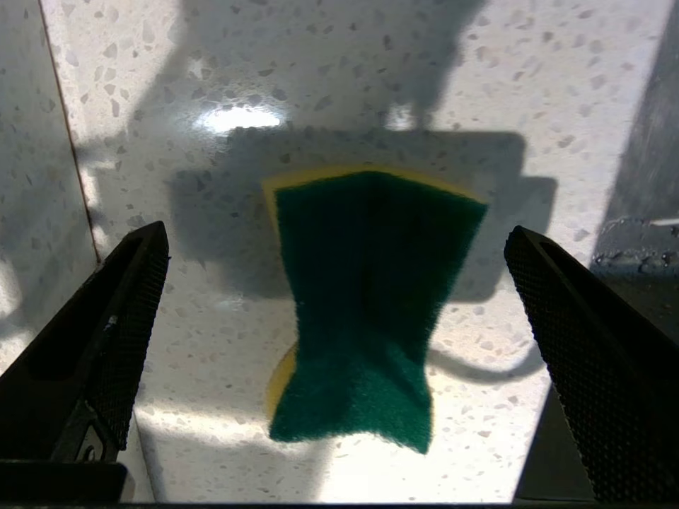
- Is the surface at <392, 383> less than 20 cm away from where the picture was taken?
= Yes
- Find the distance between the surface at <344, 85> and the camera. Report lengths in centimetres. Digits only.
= 13.8
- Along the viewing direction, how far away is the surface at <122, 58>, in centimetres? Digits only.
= 12.8
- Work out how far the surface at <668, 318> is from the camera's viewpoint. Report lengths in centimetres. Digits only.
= 35.6
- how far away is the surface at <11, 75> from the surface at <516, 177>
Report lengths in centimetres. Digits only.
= 14.7
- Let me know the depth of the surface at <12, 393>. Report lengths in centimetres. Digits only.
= 6.7
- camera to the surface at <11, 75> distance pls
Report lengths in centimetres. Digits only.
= 11.3
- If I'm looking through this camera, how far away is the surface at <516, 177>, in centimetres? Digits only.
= 14.9
